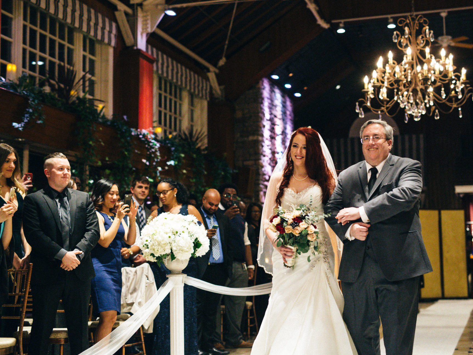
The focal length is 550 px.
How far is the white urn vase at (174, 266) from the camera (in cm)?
395.9
